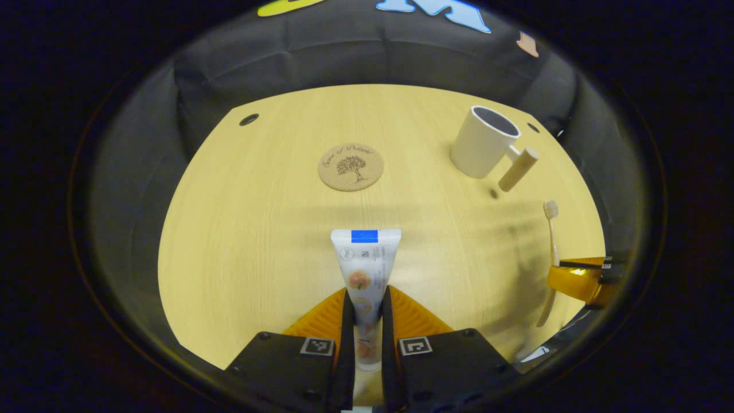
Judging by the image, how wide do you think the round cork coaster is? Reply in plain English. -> That'd be about 10.3 centimetres.
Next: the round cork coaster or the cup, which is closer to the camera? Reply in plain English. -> Going with the cup.
